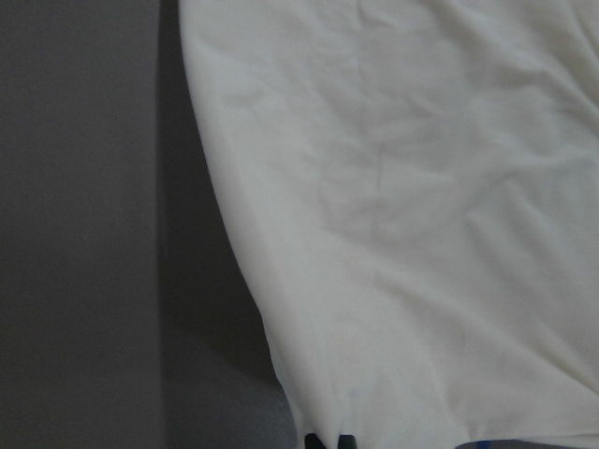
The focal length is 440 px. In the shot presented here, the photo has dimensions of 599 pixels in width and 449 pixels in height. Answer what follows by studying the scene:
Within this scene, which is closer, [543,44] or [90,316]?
[90,316]

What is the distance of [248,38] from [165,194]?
0.080 meters

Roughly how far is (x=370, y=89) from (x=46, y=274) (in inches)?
6.64

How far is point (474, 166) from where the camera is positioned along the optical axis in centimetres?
24.0

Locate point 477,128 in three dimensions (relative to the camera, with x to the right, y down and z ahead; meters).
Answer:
(0.099, -0.055, 0.243)

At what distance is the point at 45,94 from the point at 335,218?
0.439 ft

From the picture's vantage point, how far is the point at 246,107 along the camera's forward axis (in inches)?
7.82

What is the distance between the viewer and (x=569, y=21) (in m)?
0.263

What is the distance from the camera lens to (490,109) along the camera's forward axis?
0.812 feet

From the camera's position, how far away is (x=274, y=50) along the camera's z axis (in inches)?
7.97

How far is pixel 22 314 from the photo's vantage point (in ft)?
0.561

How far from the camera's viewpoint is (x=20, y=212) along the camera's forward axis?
17.0 cm

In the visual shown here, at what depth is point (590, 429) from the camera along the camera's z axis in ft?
0.825

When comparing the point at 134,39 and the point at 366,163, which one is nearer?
the point at 134,39

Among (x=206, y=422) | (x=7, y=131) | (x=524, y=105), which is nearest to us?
(x=7, y=131)

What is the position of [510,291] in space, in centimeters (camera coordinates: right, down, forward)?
(12.1, 3.7, 25.1)

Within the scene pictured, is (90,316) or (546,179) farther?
(546,179)

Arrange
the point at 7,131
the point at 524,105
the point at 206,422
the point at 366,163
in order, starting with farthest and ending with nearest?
the point at 524,105 → the point at 366,163 → the point at 206,422 → the point at 7,131

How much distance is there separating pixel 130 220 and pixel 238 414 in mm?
101

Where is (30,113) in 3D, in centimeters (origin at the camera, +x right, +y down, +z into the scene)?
(-10.6, -4.5, 17.0)

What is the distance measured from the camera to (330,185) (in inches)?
8.33

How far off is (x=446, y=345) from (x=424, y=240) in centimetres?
5.8

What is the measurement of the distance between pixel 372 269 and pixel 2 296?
16.1cm
